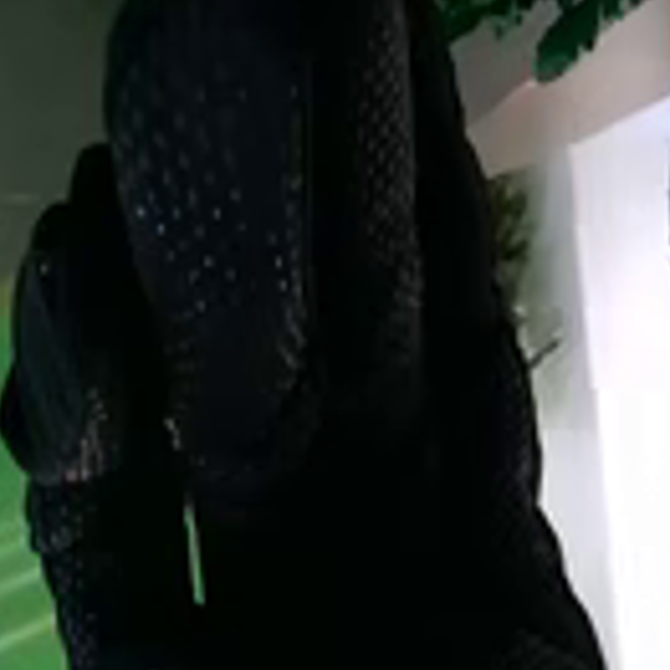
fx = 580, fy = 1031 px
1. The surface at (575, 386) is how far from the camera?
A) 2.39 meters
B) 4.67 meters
A)
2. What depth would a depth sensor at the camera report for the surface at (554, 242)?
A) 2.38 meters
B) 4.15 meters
A)
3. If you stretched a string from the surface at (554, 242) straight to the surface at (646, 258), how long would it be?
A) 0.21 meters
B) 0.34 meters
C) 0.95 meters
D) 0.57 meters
B)
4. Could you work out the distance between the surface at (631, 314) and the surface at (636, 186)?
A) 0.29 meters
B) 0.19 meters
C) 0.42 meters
A)
